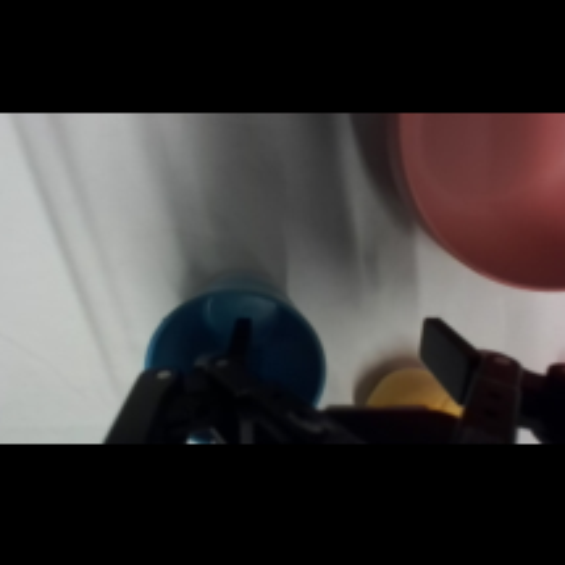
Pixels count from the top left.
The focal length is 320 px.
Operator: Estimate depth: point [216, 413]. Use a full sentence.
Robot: The picture puts point [216, 413] at a depth of 0.101 m.
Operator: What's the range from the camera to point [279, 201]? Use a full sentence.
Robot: Looking through the camera, point [279, 201] is about 0.197 m away.
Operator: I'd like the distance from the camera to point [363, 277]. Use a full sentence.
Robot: From where the picture was taken, point [363, 277] is about 0.212 m away.
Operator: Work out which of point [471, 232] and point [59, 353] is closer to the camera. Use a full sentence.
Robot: When point [471, 232] and point [59, 353] are compared by distance to the camera, the closer is point [471, 232].
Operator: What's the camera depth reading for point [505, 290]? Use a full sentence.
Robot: The depth at point [505, 290] is 0.219 m.
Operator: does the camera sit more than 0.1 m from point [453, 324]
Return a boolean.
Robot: True
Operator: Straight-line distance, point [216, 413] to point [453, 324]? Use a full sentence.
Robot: The Euclidean distance from point [216, 413] to point [453, 324] measures 0.188 m.
